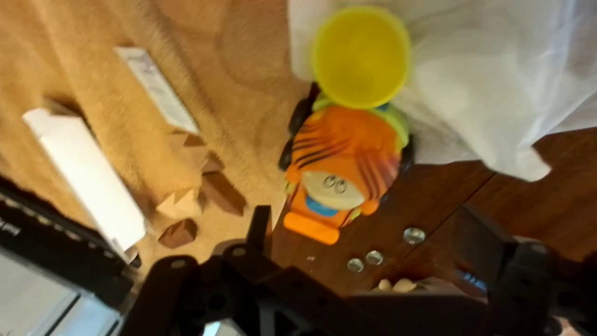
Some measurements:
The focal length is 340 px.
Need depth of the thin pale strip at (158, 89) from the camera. Approximately 0.323 m.
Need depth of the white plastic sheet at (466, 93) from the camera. Approximately 0.205 m.
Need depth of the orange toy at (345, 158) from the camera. Approximately 0.238 m.
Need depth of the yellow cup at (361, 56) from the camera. Approximately 0.218 m.
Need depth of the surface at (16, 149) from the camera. Approximately 0.526 m.
